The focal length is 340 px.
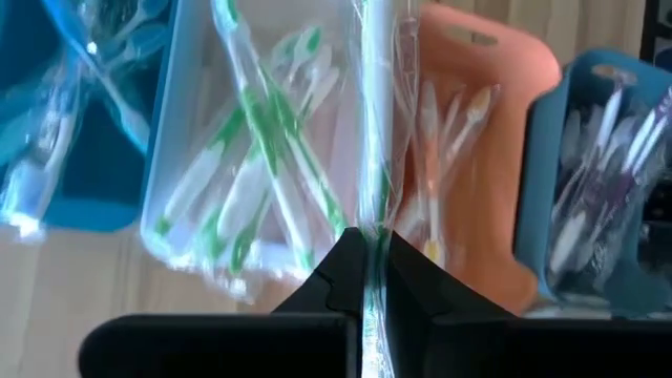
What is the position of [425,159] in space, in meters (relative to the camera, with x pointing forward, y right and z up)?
(0.268, 0.069, 0.026)

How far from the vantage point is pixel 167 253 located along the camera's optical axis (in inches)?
7.43

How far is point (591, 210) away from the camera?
0.977 feet

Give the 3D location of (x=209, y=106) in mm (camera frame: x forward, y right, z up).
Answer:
(237, -90, 60)

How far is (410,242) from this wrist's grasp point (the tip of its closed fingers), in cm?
14.9

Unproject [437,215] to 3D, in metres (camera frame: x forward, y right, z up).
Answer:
(0.247, 0.072, -0.017)

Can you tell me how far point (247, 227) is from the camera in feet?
0.631

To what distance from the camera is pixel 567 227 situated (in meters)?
0.284

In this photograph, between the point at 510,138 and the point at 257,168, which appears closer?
the point at 257,168

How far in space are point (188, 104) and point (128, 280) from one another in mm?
133

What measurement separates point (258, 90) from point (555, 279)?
263 millimetres

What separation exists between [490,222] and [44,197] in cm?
30.5

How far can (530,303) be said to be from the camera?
25.9 cm

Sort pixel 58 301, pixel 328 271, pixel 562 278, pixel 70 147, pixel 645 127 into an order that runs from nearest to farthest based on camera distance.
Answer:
pixel 328 271, pixel 70 147, pixel 58 301, pixel 562 278, pixel 645 127

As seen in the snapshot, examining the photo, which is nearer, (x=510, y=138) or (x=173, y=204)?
(x=173, y=204)

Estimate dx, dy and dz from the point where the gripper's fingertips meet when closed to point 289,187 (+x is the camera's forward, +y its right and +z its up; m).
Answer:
(0.101, -0.040, 0.022)

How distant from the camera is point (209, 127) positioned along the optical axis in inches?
8.62

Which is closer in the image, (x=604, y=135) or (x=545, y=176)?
(x=545, y=176)

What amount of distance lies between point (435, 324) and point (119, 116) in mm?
232

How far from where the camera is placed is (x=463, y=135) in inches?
11.33

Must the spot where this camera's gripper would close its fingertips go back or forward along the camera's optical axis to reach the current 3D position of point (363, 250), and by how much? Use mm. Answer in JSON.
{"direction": "back", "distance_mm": 20}

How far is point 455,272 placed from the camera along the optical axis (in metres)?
0.297

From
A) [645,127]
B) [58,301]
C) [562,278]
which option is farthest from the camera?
[645,127]

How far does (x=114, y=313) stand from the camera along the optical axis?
0.237m

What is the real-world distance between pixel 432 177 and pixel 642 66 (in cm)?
20.3

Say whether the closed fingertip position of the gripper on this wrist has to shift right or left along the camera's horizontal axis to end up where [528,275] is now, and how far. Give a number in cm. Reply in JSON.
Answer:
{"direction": "right", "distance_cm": 13.2}

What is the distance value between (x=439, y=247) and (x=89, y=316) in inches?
9.64
